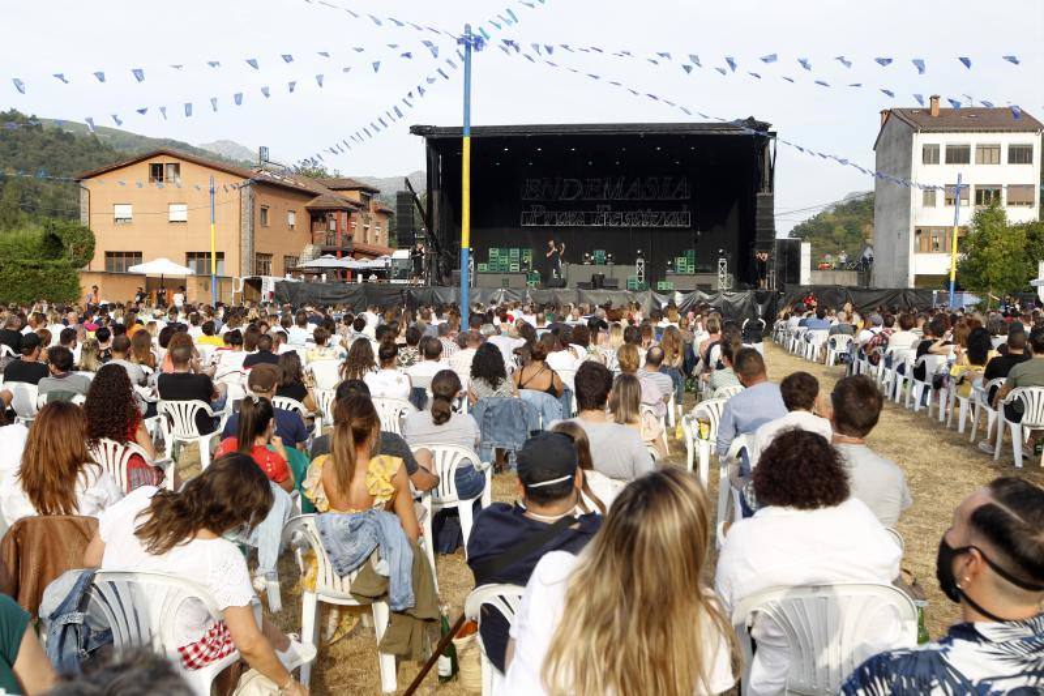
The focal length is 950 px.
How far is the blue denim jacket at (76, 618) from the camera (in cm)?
263.9
